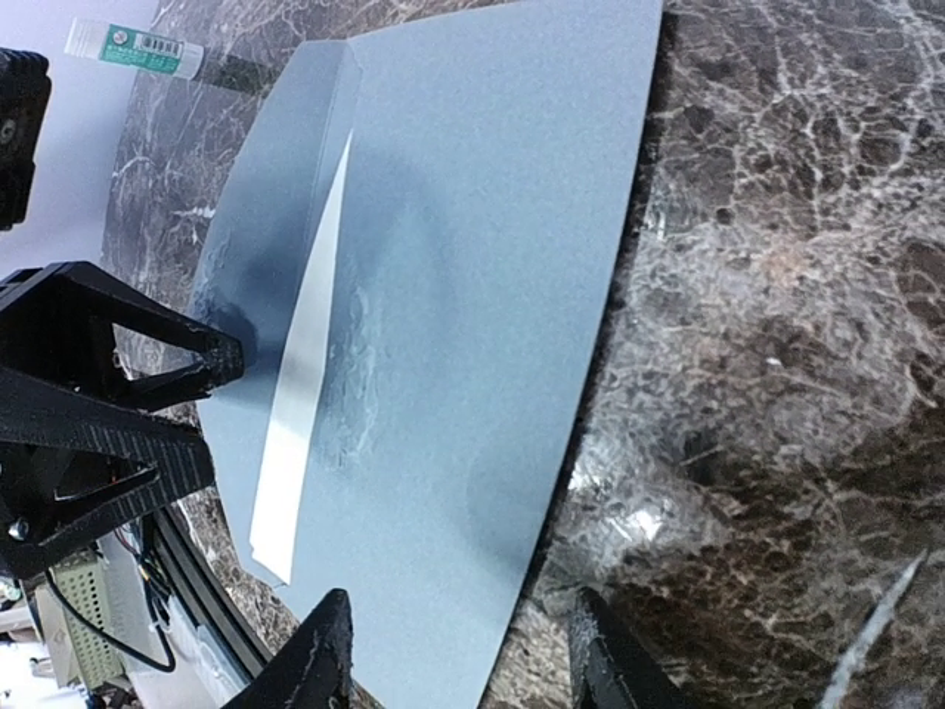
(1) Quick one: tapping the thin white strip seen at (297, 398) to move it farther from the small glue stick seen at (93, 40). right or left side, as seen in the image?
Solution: left
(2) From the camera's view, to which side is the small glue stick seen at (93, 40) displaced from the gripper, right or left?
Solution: left
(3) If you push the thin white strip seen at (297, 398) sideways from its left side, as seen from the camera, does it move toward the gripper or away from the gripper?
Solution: toward the gripper
